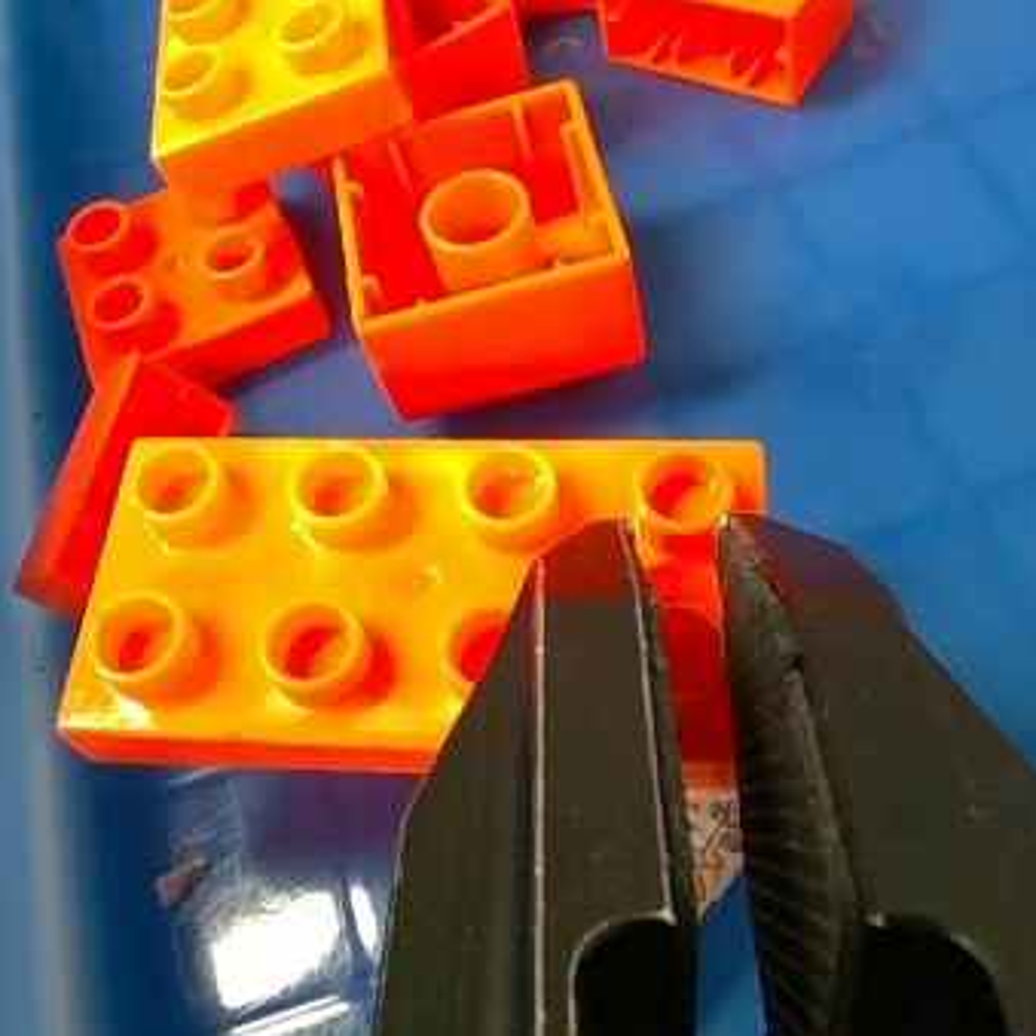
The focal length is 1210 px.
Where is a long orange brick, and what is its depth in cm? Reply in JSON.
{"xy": [423, 597], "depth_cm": 10.6}
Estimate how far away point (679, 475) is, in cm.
10.9
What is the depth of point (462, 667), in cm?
10.3
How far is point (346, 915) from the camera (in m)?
0.120
